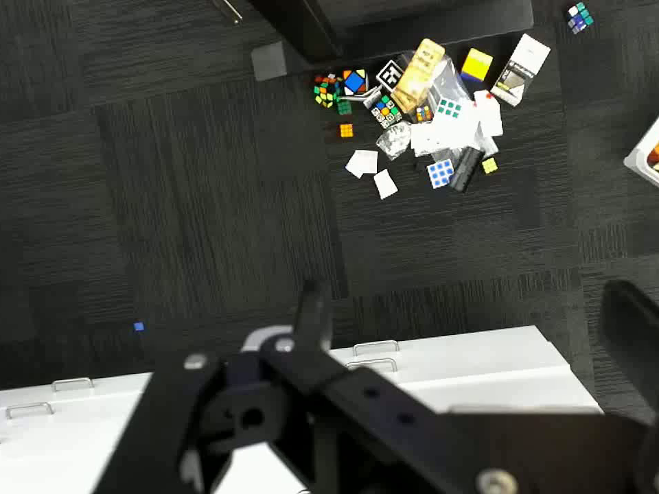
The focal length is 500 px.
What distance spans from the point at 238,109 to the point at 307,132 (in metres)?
0.195

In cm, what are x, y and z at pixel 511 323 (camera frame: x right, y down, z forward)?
(49.2, 20.7, 132.2)

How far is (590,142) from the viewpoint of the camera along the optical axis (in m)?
1.226

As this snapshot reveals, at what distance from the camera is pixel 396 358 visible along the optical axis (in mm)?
1147

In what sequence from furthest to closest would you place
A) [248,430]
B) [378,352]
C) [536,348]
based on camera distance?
[378,352], [536,348], [248,430]

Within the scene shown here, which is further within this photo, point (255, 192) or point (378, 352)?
point (255, 192)

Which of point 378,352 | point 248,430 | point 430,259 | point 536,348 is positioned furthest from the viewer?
point 430,259

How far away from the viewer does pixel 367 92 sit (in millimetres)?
1280

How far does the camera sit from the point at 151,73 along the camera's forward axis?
140.3cm

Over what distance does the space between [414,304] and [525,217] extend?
0.373 m

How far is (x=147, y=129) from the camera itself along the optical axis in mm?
1429

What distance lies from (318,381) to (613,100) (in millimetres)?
1368

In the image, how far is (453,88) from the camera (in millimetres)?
1247

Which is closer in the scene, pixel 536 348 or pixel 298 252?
pixel 536 348

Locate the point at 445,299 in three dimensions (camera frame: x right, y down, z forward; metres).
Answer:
(0.317, 0.143, 1.347)

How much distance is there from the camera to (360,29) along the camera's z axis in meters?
1.245

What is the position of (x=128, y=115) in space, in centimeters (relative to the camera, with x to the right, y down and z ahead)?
(-54.7, -36.0, 143.3)

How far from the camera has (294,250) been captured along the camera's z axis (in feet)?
4.606

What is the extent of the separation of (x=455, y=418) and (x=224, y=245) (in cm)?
137.9

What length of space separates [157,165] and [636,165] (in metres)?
1.243

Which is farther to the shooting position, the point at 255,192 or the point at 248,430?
the point at 255,192

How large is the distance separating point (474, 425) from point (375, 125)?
127.7cm

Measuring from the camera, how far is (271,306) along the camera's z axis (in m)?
1.437
